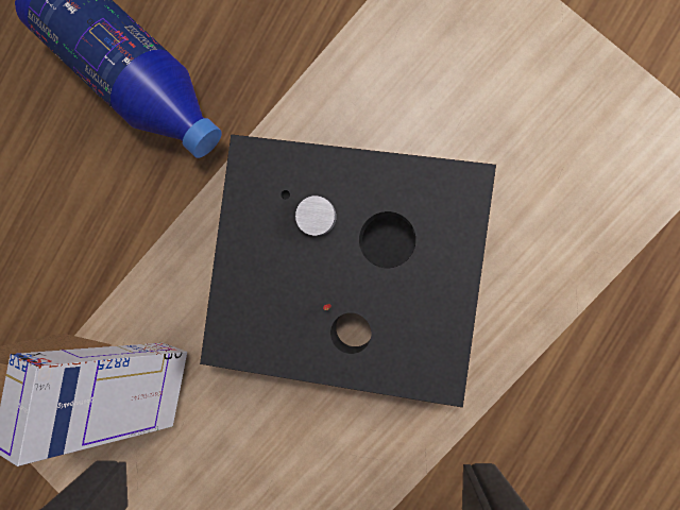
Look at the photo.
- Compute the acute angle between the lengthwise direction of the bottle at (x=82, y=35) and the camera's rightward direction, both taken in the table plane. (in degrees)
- roughly 43°
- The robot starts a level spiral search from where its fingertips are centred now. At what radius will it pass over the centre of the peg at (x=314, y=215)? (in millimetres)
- roughly 92 mm
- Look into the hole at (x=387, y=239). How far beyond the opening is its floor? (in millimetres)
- roughly 34 mm
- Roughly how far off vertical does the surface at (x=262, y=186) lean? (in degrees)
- roughly 90°
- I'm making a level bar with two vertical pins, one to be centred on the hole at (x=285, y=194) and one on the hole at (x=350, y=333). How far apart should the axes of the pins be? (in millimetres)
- roughly 120 mm
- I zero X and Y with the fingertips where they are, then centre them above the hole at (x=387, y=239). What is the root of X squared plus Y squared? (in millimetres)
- roughly 63 mm
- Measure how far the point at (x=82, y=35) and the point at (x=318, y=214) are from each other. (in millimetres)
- roughly 228 mm
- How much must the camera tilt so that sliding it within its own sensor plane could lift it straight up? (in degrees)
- roughly 83°
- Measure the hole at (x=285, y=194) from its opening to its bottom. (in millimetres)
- roughly 9 mm
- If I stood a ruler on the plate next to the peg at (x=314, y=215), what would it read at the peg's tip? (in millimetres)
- roughly 11 mm
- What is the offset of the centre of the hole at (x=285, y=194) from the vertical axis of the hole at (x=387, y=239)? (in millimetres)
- roughly 88 mm
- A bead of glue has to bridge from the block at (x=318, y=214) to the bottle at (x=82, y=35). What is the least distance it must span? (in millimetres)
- roughly 11 mm
